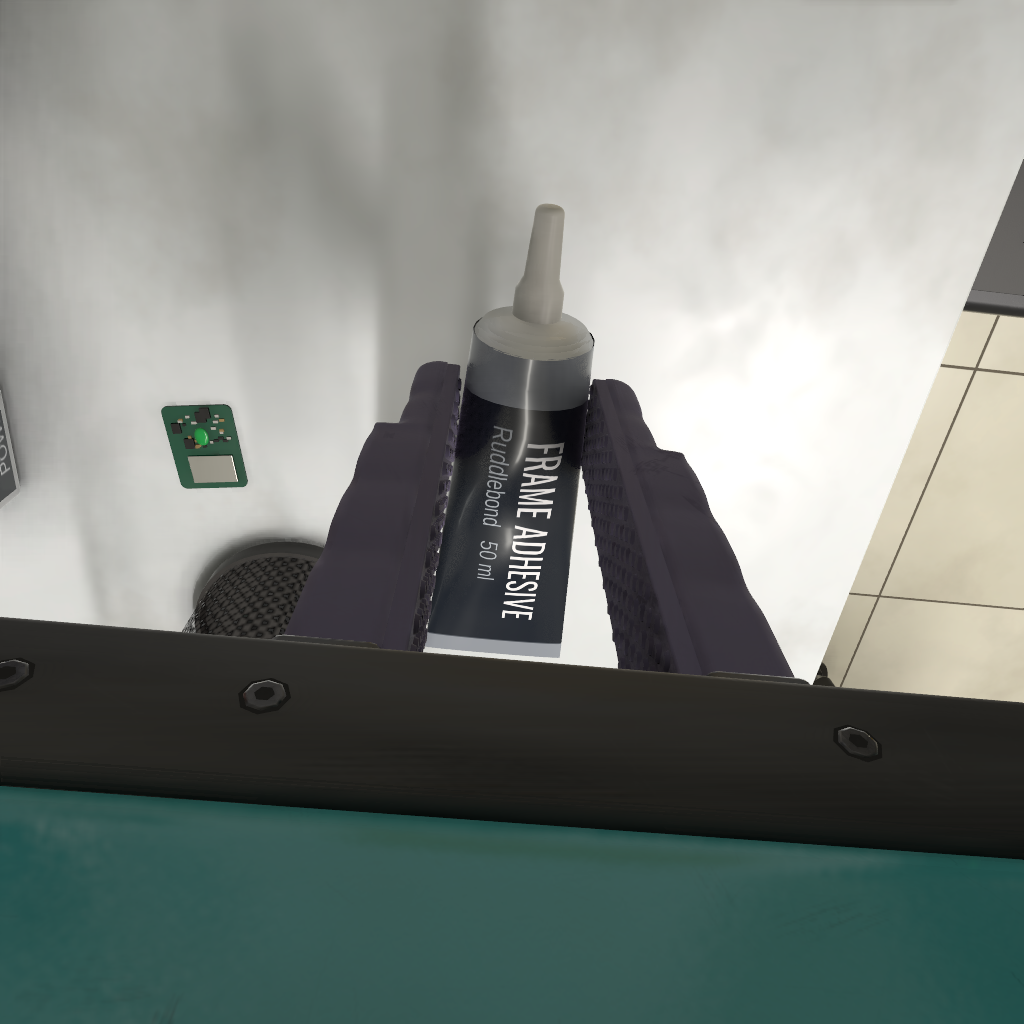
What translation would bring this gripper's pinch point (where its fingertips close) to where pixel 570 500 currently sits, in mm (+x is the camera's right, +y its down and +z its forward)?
(14, 24, 2)

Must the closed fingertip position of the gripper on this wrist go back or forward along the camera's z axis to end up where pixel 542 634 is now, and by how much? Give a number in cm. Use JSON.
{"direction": "forward", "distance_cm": 3.6}

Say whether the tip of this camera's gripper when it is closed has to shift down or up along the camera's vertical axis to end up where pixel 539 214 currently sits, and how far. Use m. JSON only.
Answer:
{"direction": "up", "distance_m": 0.038}

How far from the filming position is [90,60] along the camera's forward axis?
22.4cm

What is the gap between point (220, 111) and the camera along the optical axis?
230 mm

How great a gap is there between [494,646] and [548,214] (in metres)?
0.14

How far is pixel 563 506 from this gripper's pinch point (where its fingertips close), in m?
0.03

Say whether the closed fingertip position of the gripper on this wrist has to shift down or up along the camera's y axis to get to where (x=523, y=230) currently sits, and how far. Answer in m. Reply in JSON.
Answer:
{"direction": "up", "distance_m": 0.065}

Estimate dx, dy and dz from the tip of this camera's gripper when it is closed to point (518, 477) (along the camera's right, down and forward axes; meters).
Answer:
(-0.001, 0.018, -0.009)

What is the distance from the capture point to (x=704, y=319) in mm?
262

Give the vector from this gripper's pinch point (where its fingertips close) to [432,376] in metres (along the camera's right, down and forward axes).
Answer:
(-0.023, -0.006, -0.020)

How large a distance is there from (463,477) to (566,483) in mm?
28

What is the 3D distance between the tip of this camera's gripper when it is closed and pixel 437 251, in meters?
0.08

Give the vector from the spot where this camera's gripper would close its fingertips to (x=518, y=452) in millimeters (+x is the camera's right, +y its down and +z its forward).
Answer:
(-1, 12, -15)

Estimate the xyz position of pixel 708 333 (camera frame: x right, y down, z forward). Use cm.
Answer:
(6.9, -6.3, 26.4)

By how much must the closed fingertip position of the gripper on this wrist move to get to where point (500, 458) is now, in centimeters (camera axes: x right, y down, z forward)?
(-0.6, 1.4, -1.3)

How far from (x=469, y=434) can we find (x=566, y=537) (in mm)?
45

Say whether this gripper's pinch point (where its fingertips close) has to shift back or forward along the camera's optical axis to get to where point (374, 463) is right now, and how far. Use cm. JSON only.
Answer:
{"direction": "back", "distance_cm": 6.5}

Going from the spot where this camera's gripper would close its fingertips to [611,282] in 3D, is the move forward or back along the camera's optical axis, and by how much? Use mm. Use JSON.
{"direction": "forward", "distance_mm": 49}

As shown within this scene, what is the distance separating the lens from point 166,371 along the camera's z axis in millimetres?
271
